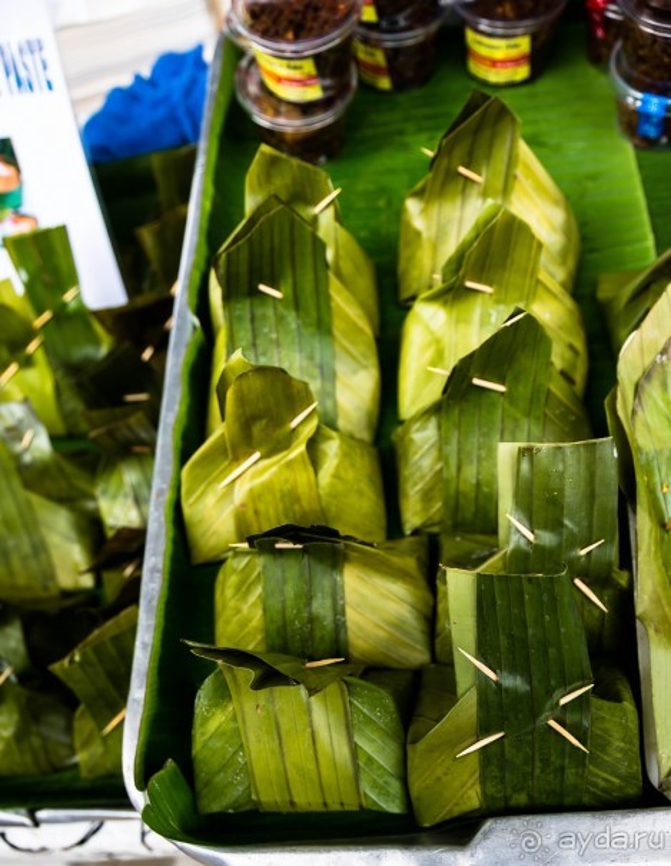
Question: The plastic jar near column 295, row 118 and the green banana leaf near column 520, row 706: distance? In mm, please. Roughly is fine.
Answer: approximately 461mm

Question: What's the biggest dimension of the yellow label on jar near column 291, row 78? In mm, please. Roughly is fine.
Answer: approximately 48mm

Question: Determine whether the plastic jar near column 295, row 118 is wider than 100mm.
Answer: no

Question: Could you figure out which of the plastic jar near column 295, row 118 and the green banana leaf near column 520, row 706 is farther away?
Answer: the plastic jar

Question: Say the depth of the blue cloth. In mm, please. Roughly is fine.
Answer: approximately 1267mm

